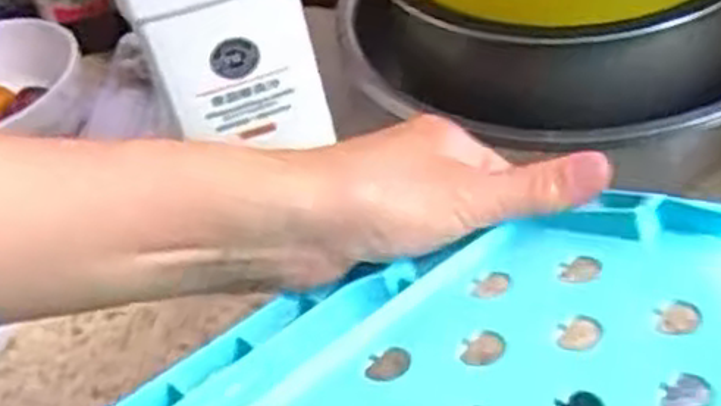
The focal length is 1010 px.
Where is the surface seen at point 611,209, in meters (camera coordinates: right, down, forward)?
(0.097, 0.003, 0.382)

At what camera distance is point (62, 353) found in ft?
1.893

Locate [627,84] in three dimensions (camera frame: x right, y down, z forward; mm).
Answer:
(150, -66, 553)

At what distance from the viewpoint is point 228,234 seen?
370 mm

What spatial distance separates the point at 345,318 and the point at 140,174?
0.091 m

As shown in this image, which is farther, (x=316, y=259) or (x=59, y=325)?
(x=59, y=325)

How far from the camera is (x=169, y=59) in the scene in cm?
47.0

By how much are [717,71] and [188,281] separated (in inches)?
12.37

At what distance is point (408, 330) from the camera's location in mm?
373

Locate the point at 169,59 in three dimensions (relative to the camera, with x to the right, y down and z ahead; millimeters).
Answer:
(-85, -65, 470)

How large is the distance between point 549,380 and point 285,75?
225 mm

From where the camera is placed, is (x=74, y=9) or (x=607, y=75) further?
(x=74, y=9)

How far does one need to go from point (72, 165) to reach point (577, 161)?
185 millimetres

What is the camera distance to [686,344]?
0.328m

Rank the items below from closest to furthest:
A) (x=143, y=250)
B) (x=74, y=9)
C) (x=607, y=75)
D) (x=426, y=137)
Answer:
1. (x=143, y=250)
2. (x=426, y=137)
3. (x=607, y=75)
4. (x=74, y=9)

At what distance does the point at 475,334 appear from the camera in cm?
36.3

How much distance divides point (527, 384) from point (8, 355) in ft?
1.126

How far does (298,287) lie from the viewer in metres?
0.394

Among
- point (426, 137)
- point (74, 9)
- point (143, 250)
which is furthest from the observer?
point (74, 9)

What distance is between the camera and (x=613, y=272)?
370mm

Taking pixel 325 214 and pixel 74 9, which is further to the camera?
pixel 74 9

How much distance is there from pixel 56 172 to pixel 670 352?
213 mm

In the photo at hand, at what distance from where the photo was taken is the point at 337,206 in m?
0.374
